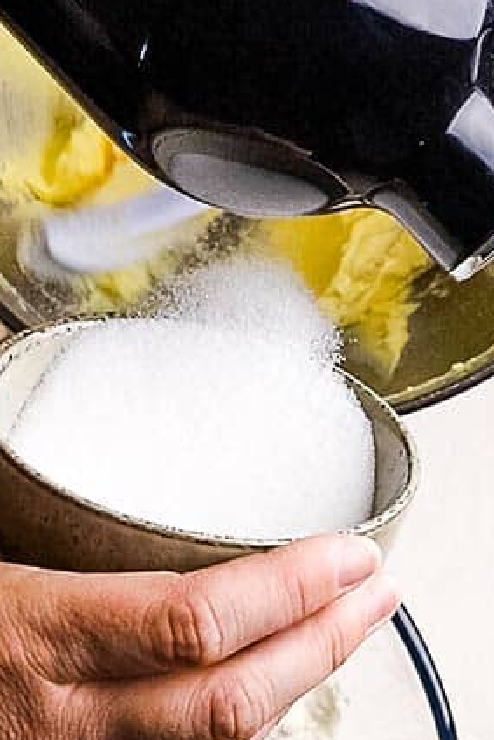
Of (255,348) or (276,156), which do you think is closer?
(276,156)

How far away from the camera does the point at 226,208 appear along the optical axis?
0.59 meters

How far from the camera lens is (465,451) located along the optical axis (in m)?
0.85

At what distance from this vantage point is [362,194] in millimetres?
547

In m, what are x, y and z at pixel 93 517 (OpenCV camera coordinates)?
(-0.05, 0.05, 0.52)

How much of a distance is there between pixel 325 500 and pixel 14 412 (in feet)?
0.37

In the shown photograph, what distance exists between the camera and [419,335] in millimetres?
716

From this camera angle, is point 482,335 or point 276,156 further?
point 482,335

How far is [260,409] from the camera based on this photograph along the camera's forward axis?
592 millimetres

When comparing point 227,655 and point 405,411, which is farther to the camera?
point 405,411

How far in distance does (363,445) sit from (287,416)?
3 centimetres

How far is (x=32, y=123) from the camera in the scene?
72 cm

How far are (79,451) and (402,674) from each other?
0.90ft

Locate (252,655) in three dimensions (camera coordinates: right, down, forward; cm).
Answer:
(0, 9, 55)

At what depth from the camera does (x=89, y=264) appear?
0.73m

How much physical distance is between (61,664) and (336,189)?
0.18 meters

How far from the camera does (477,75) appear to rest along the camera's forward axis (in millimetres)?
520

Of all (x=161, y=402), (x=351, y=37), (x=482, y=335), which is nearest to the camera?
(x=351, y=37)

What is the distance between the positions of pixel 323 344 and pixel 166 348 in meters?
0.10

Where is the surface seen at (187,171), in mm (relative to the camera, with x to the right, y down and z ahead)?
(-20, -67, 558)

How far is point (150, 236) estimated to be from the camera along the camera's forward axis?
0.73 meters

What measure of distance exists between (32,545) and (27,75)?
0.25m

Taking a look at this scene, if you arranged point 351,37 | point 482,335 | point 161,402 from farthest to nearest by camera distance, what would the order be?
point 482,335, point 161,402, point 351,37
